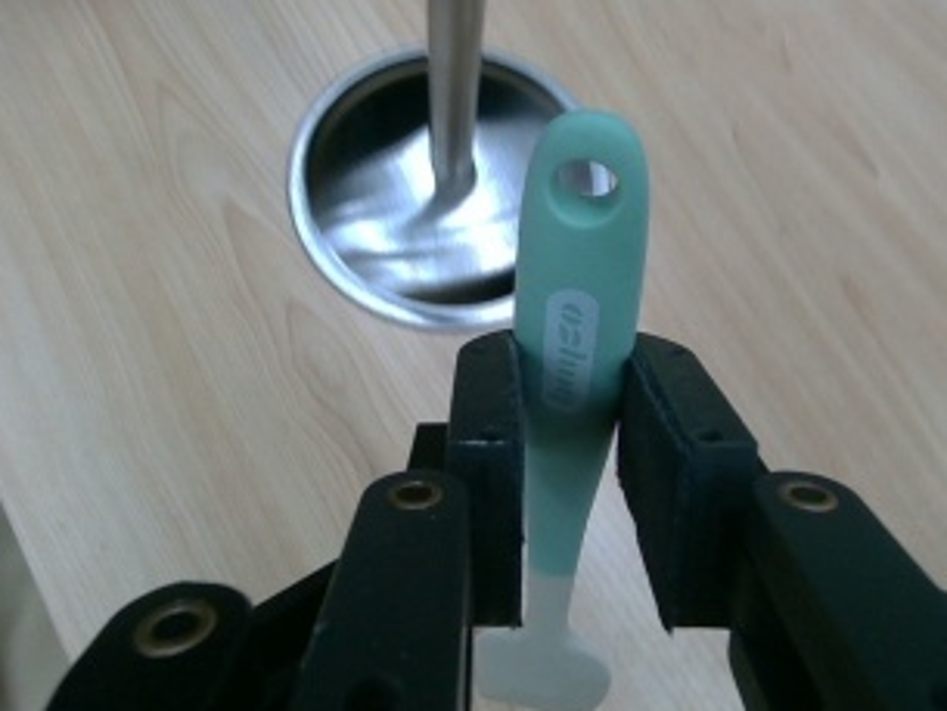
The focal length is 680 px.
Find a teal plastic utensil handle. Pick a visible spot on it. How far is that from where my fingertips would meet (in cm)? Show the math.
Where the fingertips would meet: at (564, 383), depth ≈ 11.2 cm
Teal plastic utensil handle: at (582, 237), depth ≈ 8.7 cm
Ahead = object depth - fingertip depth = 8.7 - 11.2 = -2.5 cm
Right of the fingertips ≈ 0.0 cm
Down from the fingertips ≈ -2.0 cm
Straight-line distance = √(ahead² + right² + down²) = √((-2.5)² + 0.0² + (-2.0)²) = 3.2 cm
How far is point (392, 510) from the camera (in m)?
0.067
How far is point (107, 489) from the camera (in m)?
0.261
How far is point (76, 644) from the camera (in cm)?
24.5
